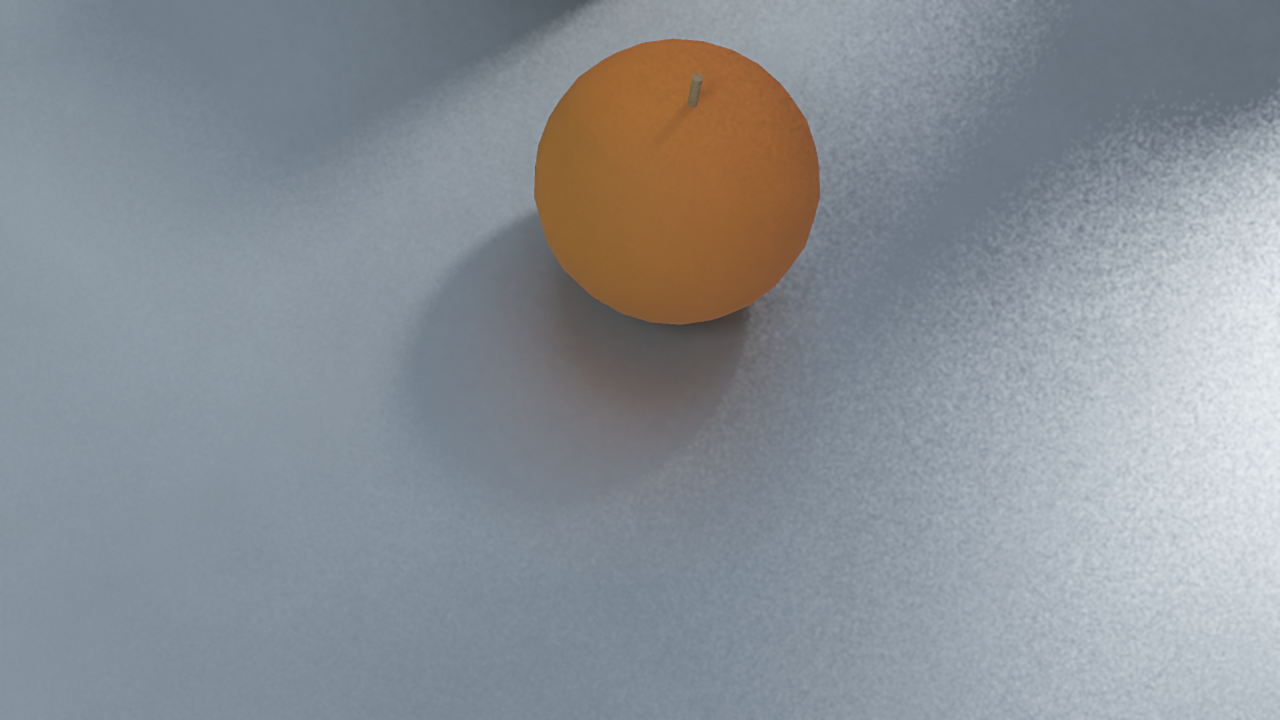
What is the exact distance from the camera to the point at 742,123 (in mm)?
865

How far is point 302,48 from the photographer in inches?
37.03

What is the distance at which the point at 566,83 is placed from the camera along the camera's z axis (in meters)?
0.944

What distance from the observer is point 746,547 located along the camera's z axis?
875mm

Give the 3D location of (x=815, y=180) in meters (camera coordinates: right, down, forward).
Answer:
(0.042, -0.043, 0.881)

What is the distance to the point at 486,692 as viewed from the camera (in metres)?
0.847

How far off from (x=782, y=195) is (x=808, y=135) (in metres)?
0.022

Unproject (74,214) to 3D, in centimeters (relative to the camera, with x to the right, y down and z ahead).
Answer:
(-13.9, -3.6, 90.6)

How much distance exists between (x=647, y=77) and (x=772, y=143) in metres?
0.033

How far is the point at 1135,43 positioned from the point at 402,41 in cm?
19.3

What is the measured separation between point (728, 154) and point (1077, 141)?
130mm

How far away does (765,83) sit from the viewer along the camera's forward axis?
2.878 ft

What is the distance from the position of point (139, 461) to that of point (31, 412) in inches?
1.14

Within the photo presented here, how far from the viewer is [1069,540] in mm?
886

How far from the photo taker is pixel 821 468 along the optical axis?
0.889 metres

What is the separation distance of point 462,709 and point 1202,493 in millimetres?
192

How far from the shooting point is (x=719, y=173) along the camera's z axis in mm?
859

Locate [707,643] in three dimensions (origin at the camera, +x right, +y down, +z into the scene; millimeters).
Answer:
(16, 66, 860)
